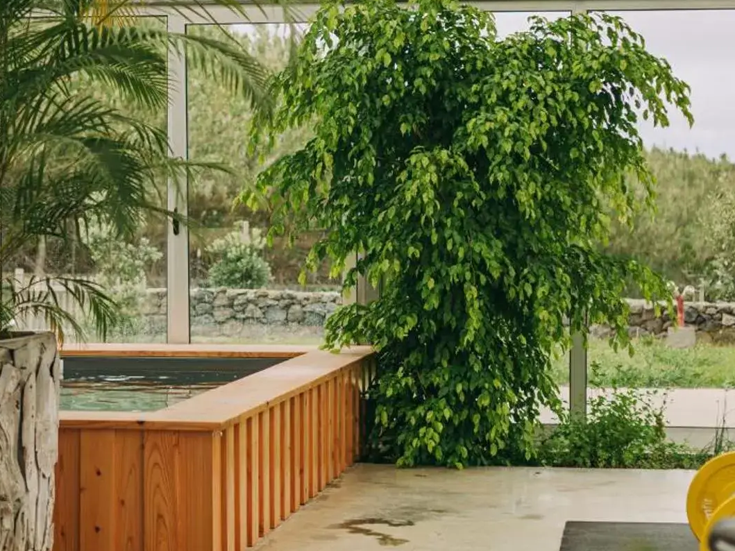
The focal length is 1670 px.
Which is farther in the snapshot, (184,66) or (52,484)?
(184,66)

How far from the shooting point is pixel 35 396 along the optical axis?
5640 millimetres

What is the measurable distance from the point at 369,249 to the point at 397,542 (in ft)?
7.95

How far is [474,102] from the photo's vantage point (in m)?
9.05

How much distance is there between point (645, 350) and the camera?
1037 cm

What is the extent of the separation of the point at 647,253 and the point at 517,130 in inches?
79.4

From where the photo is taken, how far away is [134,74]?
19.4ft

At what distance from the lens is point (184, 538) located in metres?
6.37

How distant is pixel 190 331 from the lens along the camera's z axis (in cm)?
1077

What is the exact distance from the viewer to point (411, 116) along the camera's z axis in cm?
911

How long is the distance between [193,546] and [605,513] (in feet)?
7.31

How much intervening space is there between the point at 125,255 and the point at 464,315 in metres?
2.71

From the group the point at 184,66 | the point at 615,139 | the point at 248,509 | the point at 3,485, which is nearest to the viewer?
the point at 3,485

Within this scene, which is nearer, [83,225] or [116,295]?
[83,225]

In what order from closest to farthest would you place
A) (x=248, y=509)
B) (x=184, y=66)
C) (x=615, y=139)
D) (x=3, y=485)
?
1. (x=3, y=485)
2. (x=248, y=509)
3. (x=615, y=139)
4. (x=184, y=66)

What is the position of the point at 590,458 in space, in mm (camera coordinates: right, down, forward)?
(1262, 1036, 9577)

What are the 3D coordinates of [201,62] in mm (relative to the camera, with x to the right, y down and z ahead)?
(-588, -757, 5881)

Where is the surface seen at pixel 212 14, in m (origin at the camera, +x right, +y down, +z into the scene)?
(-0.99, -1.66, 10.56)

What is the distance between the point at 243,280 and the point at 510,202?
2255mm

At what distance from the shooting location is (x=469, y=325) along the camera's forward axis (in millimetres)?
8971

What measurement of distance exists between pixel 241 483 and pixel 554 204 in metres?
3.16

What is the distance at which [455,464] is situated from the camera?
30.3ft

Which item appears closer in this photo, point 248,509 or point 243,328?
point 248,509
